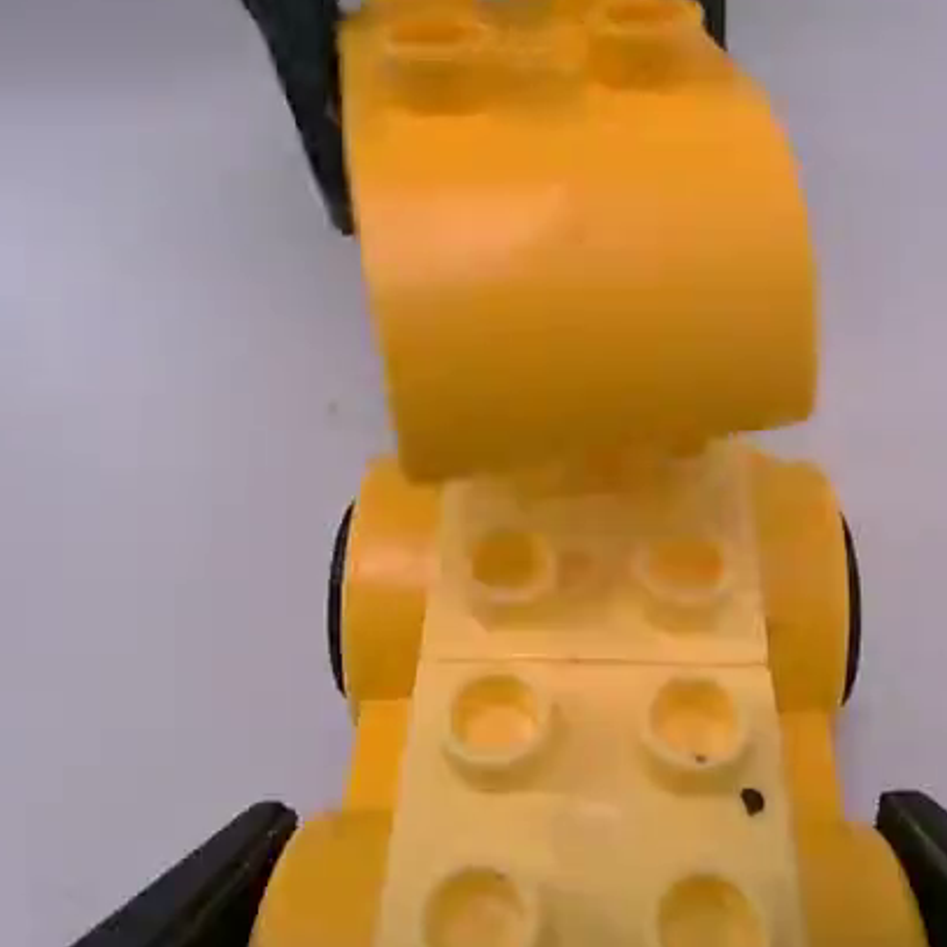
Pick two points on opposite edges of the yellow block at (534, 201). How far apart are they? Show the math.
Actual size ≈ 3.1 cm
Edge pixels: (359, 229), (792, 162)
Size in pixels = √((792 - 359)² + (229 - 162)²) = 438 px
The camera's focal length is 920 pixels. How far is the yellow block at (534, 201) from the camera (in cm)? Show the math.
Distance = focal length × actual size / size in pixels = 920 × 3.1 / 438 = 6.5 cm
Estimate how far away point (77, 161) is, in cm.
20.4
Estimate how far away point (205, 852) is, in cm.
7.7
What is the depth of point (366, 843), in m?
0.077
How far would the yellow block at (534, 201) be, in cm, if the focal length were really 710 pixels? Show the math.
Distance = focal length × actual size / size in pixels = 710 × 3.1 / 438 = 5.0 cm
